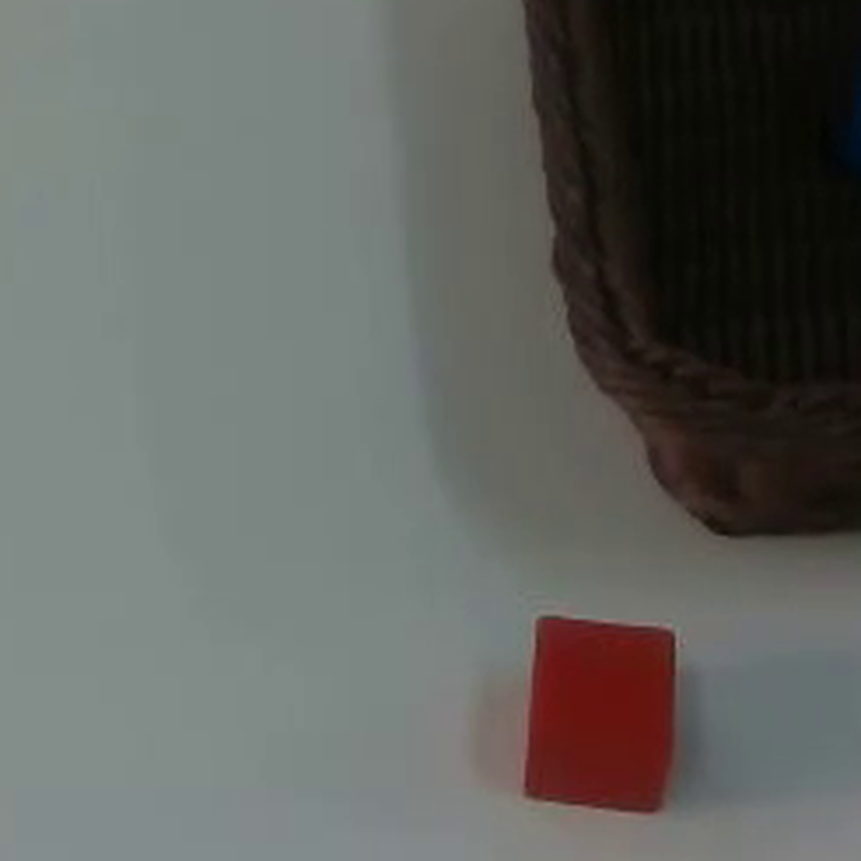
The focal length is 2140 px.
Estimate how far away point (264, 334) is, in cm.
55.6
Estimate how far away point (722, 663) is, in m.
0.483
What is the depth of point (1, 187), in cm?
59.7
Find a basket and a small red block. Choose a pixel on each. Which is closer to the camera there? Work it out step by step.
Basket: pixel (831, 348), depth ≈ 52.8 cm
Small red block: pixel (603, 680), depth ≈ 44.6 cm
Compare the depths: 44.6 < 52.8
Closer: small red block
